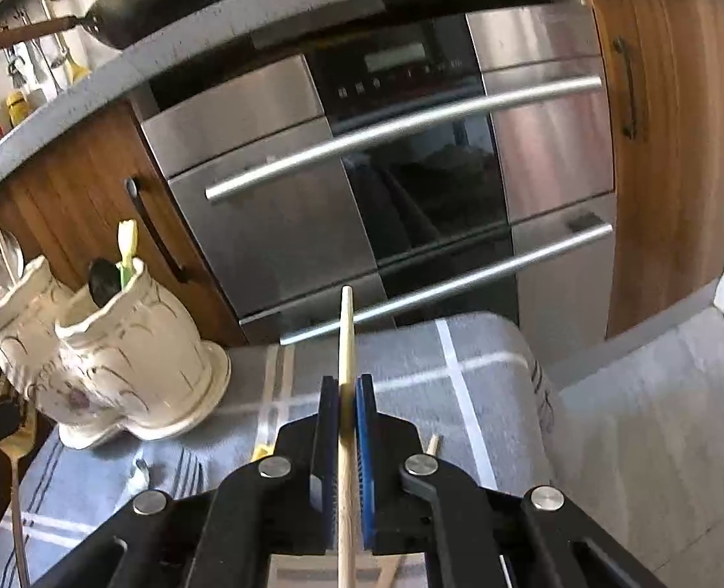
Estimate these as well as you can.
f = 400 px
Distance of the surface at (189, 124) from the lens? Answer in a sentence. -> The depth is 38.9 centimetres.
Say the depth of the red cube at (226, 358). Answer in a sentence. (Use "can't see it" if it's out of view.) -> can't see it
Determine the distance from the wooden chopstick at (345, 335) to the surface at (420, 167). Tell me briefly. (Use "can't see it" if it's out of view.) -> Looks like 37.1 centimetres.
